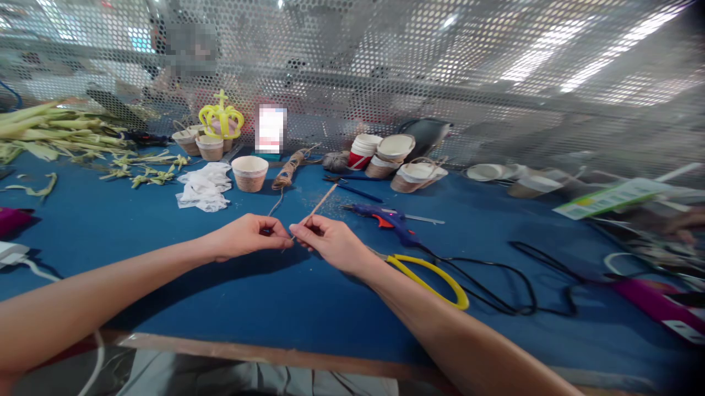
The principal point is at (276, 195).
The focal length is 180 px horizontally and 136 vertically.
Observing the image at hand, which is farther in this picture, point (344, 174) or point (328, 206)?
point (344, 174)

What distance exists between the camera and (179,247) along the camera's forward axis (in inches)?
7.37

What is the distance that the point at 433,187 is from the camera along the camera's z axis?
0.481 m

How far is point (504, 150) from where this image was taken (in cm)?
54.0

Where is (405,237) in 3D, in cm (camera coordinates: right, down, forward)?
(21.6, 9.4, 29.4)

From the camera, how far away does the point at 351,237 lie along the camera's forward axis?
0.206 m

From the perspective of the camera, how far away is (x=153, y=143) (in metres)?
0.535

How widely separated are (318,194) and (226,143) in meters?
0.345

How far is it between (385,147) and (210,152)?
17.51 inches

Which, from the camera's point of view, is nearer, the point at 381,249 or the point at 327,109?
the point at 381,249

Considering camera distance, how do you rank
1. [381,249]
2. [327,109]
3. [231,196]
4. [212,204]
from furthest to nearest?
[327,109]
[231,196]
[212,204]
[381,249]

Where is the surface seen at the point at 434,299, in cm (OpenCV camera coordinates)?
(15.6, 13.8, 17.3)

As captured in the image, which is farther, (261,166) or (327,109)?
(327,109)

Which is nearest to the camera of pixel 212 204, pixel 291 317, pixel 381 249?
pixel 291 317

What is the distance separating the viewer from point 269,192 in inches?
15.69

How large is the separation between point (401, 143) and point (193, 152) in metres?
0.544

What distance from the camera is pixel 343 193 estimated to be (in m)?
0.419

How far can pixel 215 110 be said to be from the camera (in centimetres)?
44.0

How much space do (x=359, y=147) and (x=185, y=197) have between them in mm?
451

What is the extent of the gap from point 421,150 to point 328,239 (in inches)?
18.23

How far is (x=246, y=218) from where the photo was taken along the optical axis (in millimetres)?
225

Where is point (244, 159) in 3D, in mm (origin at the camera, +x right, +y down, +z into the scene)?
(-66, -97, 357)

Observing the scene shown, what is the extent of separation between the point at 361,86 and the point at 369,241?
1.525ft
